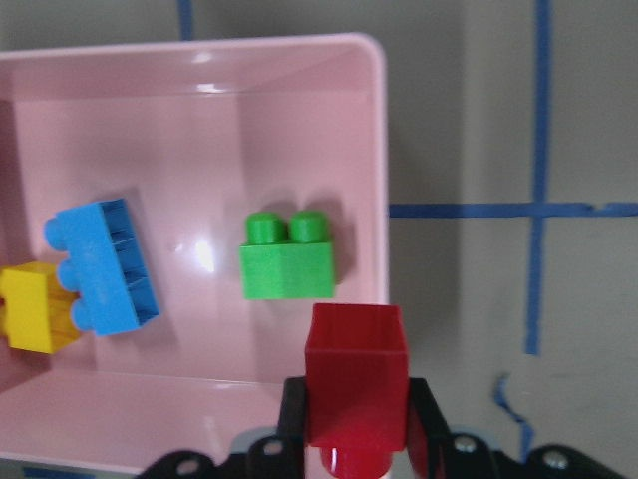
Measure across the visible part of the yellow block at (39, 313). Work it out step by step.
Actual span ≈ 6.3 cm
Edge pixels: (39, 262), (39, 351)
Span in pixels = 351 - 262 = 89 px
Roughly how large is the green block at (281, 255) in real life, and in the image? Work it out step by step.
Actual span ≈ 6.0 cm
Edge pixels: (240, 256), (332, 254)
Span in pixels = √((332 - 240)² + (256 - 254)²) = 92 px
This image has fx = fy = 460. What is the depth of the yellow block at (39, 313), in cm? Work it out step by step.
Distance = focal length × actual span / span in pixels = 460 × 6.3 / 89 = 32.6 cm
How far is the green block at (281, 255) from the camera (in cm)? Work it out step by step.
Distance = focal length × actual span / span in pixels = 460 × 6.0 / 92 = 30.0 cm
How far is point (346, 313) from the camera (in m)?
0.162
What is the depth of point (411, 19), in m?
0.280
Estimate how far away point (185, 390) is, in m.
0.341
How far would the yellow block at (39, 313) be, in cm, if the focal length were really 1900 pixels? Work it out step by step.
Distance = focal length × actual span / span in pixels = 1900 × 6.3 / 89 = 134.5 cm
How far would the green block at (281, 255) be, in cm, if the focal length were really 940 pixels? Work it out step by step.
Distance = focal length × actual span / span in pixels = 940 × 6.0 / 92 = 61.3 cm
